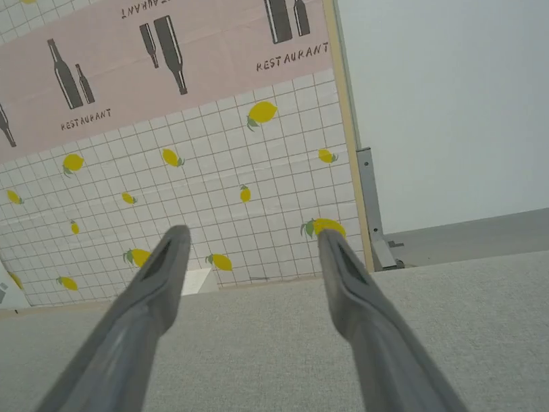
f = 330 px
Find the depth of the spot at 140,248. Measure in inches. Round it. About 41 in.
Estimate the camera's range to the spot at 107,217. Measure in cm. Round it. About 101 cm.
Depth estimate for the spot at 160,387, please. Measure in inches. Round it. About 12 in.
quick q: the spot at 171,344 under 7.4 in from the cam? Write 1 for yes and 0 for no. 0
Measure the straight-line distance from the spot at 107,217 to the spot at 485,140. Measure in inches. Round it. About 45 in.
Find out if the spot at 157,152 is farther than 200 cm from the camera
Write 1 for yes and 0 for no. 0
